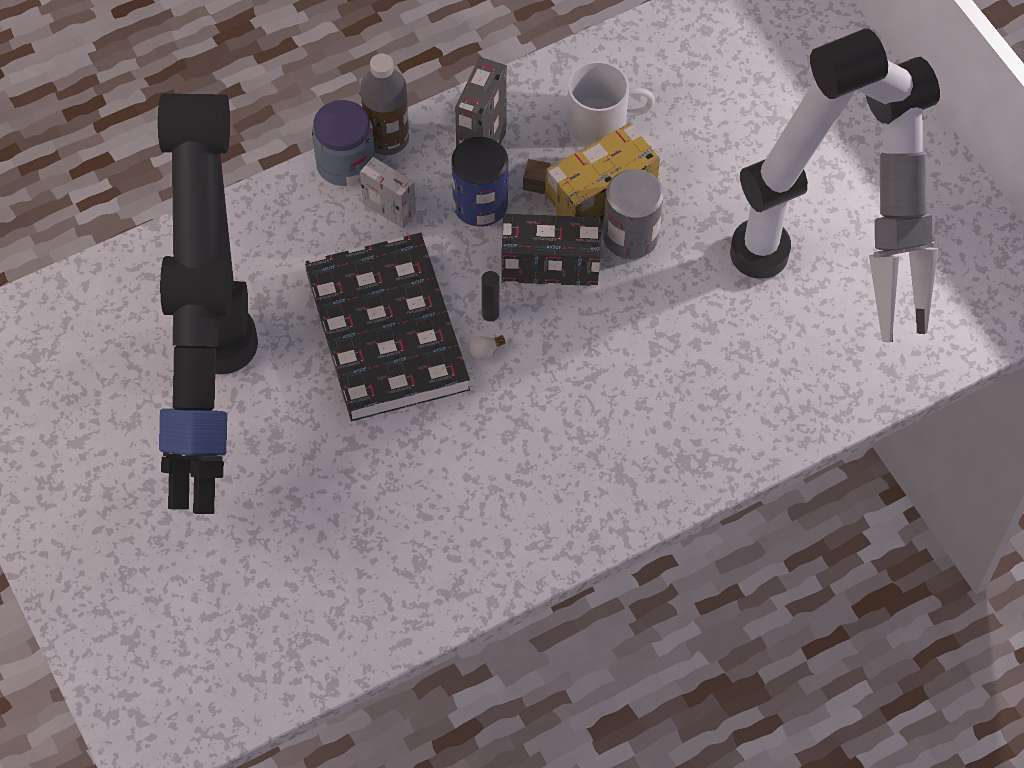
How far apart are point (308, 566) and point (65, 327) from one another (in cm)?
47.1

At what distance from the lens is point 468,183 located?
2888 millimetres

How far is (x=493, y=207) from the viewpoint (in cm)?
294.1

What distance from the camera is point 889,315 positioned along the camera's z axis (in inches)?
101.35

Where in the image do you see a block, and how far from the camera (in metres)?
(535,176), 2.981 metres

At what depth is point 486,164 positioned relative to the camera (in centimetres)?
289.4

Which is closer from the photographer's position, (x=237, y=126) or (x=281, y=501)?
(x=281, y=501)

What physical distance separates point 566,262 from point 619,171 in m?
0.148

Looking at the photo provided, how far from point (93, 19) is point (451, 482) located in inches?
71.38

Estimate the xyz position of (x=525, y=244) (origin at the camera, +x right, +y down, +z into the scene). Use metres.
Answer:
(0.017, -0.180, 2.880)

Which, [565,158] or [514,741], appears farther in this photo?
[514,741]

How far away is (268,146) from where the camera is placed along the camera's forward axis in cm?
411.2

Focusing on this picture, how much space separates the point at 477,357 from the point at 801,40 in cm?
68.7

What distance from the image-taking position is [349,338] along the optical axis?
112.71 inches

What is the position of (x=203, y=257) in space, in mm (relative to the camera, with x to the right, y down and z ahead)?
(-358, -147, 2590)

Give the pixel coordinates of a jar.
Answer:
(342,142)

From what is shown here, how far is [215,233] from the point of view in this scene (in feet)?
8.531

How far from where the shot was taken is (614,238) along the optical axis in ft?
9.590

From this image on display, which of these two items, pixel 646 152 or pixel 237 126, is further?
pixel 237 126
